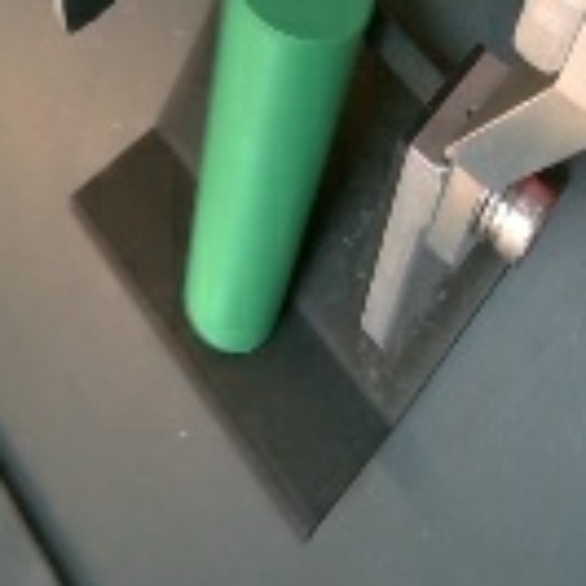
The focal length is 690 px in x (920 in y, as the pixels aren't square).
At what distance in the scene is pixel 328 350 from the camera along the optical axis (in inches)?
9.26

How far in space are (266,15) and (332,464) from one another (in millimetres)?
114

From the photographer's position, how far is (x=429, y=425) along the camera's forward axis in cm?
23.1

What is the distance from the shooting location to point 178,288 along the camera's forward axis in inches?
9.18

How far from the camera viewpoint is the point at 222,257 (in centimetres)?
19.7

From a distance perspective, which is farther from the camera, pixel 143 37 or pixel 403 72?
pixel 143 37

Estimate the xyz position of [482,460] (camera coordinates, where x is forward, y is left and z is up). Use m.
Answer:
(0.226, -0.058, -0.039)

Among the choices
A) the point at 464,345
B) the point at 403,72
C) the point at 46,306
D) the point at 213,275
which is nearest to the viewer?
the point at 403,72

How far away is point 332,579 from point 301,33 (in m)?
0.16

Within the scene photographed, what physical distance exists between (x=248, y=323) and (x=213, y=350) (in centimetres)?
1.9

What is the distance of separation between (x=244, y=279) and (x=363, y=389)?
0.06m

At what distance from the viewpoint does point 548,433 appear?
21.7cm

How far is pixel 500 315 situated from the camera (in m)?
0.22

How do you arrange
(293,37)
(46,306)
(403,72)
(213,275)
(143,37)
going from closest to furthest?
(293,37), (403,72), (213,275), (143,37), (46,306)

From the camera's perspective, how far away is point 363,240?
8.94 inches

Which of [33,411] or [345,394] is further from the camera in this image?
[33,411]

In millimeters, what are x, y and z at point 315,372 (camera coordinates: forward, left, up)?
(232, -7, -20)

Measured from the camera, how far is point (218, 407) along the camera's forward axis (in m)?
0.22

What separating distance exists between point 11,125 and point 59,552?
0.487 feet

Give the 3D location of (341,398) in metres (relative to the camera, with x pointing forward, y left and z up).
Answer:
(0.230, -0.015, -0.026)

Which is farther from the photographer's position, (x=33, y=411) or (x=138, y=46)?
(x=33, y=411)

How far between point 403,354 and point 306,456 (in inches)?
1.54

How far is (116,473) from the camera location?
0.29 metres
